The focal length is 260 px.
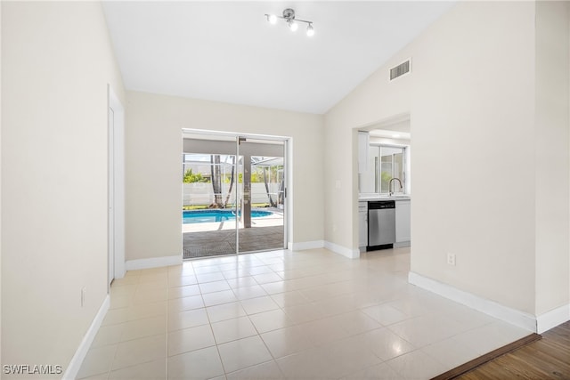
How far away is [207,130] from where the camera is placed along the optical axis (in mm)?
4168

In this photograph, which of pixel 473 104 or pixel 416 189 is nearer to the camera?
pixel 473 104

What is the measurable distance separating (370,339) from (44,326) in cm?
205

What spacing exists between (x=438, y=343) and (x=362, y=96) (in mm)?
3268

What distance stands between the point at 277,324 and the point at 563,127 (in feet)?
9.92

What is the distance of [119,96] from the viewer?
3.20 metres

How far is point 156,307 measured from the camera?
2580 millimetres

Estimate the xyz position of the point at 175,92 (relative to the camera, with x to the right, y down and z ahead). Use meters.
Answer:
(-1.60, -1.44, 3.84)

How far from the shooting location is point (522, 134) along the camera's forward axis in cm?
218

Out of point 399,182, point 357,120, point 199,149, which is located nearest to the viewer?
point 357,120

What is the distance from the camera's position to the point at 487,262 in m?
2.44

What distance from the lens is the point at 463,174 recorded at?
2.62 metres

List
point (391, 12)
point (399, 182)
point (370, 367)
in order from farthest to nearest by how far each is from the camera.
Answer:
point (399, 182)
point (391, 12)
point (370, 367)

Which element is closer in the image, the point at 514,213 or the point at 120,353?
the point at 120,353

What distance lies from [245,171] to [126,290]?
10.6 feet

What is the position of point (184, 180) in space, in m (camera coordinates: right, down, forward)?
(-1.91, -0.19, 4.98)

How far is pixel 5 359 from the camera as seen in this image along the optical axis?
40.7 inches

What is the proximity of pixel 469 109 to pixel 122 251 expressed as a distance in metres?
4.38

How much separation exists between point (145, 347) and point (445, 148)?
130 inches

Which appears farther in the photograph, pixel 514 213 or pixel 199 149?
pixel 199 149

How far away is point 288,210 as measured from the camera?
16.1 ft

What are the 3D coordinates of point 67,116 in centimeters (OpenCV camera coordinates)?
(-135, -46, 162)

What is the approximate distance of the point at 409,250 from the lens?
4785mm
